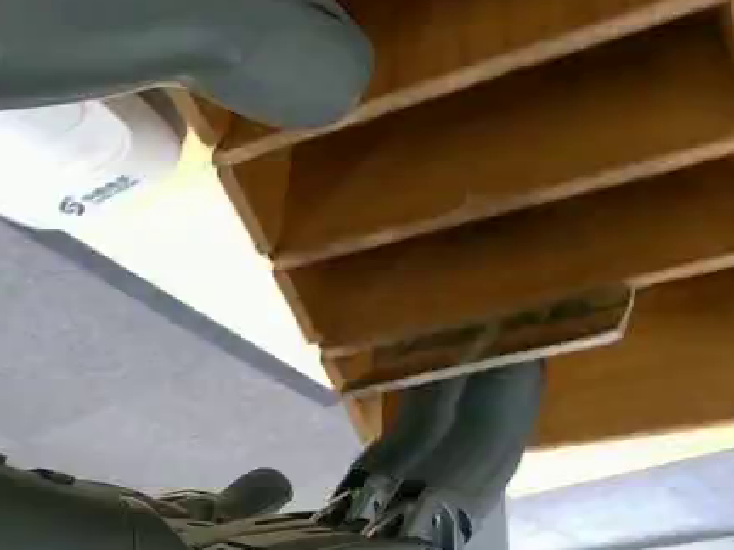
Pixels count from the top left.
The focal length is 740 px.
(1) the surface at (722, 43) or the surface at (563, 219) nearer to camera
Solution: The surface at (722, 43).
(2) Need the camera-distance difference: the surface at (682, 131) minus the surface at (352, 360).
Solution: -4.1 cm.
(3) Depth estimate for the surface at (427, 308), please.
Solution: 16.3 cm.
